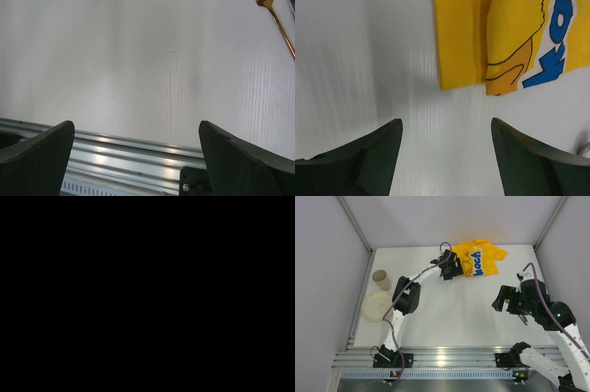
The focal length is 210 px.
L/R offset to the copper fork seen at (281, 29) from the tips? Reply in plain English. For the copper fork seen at (281, 29): 0.215 m right.
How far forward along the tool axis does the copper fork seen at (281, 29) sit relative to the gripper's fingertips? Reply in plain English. 0.194 m ahead.
